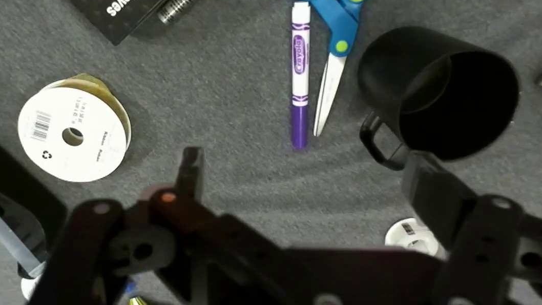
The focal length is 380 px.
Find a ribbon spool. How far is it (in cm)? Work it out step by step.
Pixel: (74, 121)
Edges: (42, 88), (108, 174)
Span in the image = √((108 - 42)² + (174 - 88)²) = 108 px
True span ≈ 10.1 cm
Distance from the camera = focal length · true span / span in the image = 380 · 10.1 / 108 = 35.5 cm
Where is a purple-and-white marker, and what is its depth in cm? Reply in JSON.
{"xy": [301, 6], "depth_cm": 31.4}
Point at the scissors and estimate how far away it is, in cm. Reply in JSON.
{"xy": [338, 12], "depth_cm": 31.5}
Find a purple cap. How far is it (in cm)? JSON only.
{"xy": [299, 110], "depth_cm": 36.0}
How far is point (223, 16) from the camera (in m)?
0.330
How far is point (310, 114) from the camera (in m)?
0.373
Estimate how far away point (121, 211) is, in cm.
10.7
